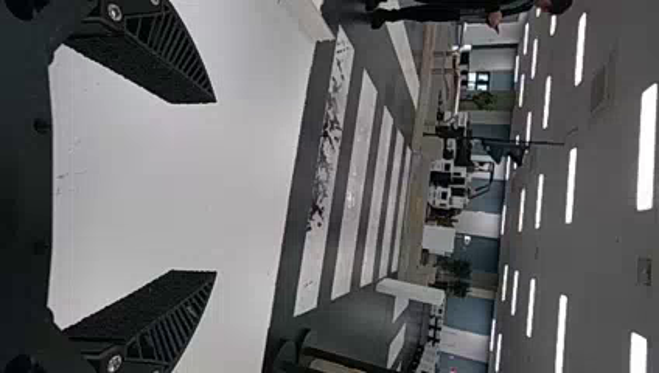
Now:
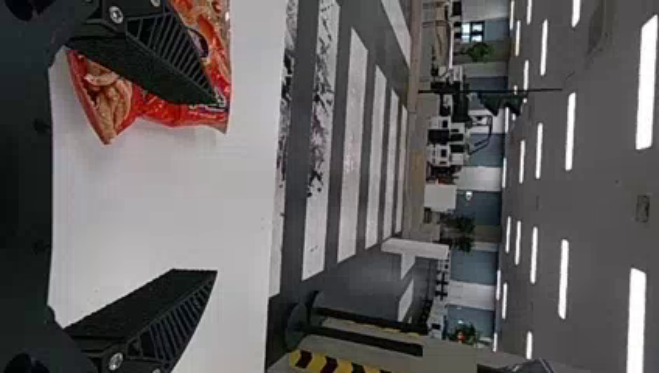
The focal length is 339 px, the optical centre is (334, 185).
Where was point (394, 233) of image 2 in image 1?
[389, 273]
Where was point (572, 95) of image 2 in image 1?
[574, 150]
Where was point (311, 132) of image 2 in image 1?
[317, 167]
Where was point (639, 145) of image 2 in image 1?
[640, 206]
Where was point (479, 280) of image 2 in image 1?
[473, 328]
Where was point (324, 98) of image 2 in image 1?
[332, 135]
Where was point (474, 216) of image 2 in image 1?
[471, 261]
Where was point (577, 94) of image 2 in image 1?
[578, 149]
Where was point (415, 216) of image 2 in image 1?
[412, 257]
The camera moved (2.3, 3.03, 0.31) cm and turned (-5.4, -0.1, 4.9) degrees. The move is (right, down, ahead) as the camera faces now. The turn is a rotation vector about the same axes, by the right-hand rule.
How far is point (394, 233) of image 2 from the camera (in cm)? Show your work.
Same point in image 1: (389, 273)
Lens distortion: small
Corrected for the turn = (389, 273) rotated by (5.4, 0.1, -4.9) degrees = (394, 235)
Shift in y = 235 - 233 = 2 px, too small to triangulate
Depth by eye: about 568.6 cm
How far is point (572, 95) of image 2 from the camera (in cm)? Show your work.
Same point in image 1: (574, 150)
Lens distortion: small
Corrected for the turn = (574, 150) rotated by (5.4, 0.1, -4.9) degrees = (574, 96)
Shift in x = 574 - 572 = 2 px, too small to triangulate
Depth by eye: about 541.2 cm
